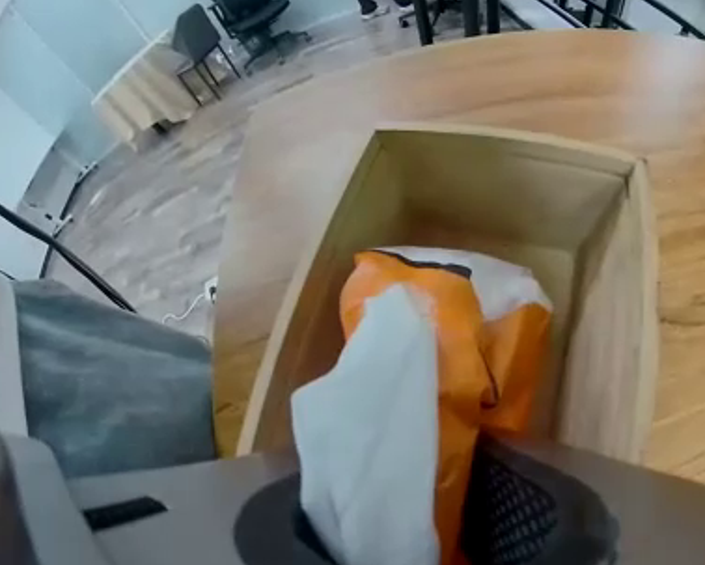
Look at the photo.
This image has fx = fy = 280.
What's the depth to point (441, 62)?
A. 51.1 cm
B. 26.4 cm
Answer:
B. 26.4 cm
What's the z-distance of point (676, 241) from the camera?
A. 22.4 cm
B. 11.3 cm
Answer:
B. 11.3 cm
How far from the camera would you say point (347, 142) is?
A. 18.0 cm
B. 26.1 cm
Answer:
B. 26.1 cm
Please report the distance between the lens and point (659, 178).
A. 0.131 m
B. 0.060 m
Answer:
A. 0.131 m
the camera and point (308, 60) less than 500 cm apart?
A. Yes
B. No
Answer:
A. Yes
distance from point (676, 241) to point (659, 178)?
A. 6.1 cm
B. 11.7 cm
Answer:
A. 6.1 cm
